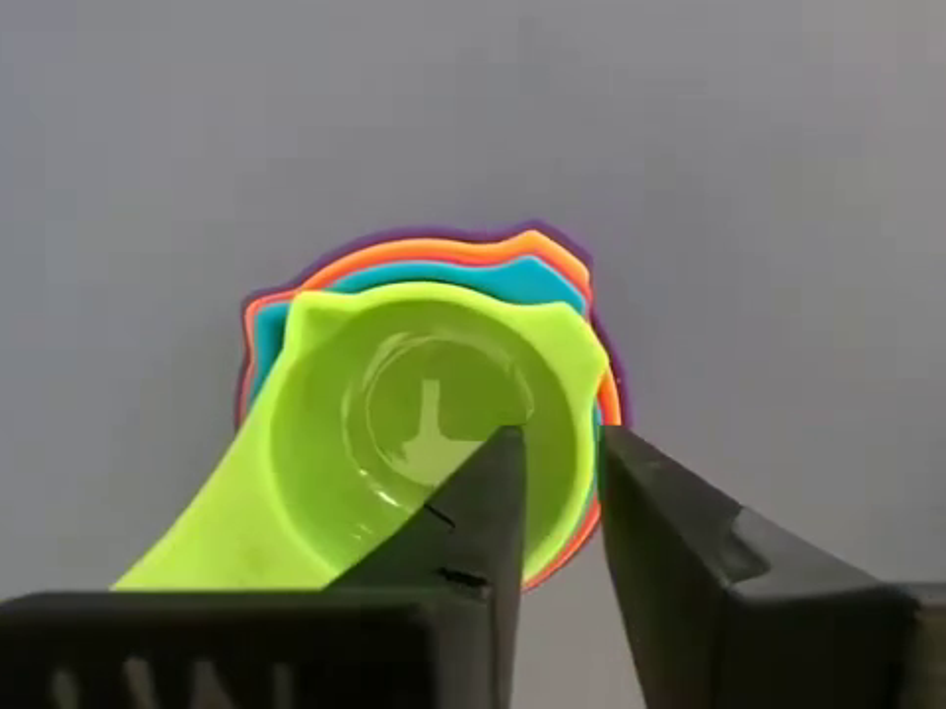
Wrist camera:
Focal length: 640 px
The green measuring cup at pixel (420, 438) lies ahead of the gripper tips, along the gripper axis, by 2.4 centimetres.
